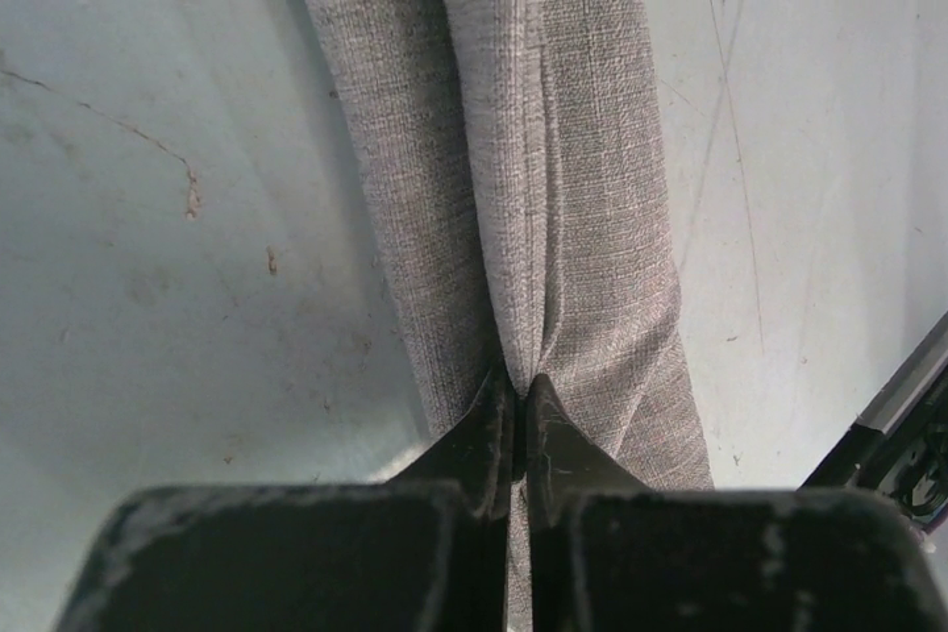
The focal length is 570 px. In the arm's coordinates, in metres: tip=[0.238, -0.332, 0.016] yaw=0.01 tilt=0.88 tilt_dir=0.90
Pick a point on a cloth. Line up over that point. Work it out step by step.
Cloth: pixel (498, 88)
Going straight down, the gripper lands at: (505, 376)
Offset right in the image ~ -0.013 m
Offset up in the image ~ 0.071 m
Image right, in the arm's axes = (cos(yaw), sin(yaw)) = (cos(0.01), sin(0.01)) = (1.000, 0.010)
Image up, in the arm's axes = (-sin(yaw), cos(yaw)) = (-0.010, 1.000)
Move = offset right * image right + offset up * image up = -0.013 * (1.000, 0.010) + 0.071 * (-0.010, 1.000) = (-0.014, 0.071) m
New position = tip + move = (0.238, -0.332) + (-0.014, 0.071) = (0.224, -0.261) m
Distance to move = sqrt((-0.014)**2 + 0.071**2) = 0.072 m
Lined up already (within 0.02 m)? 0.072 >= 0.02, so no
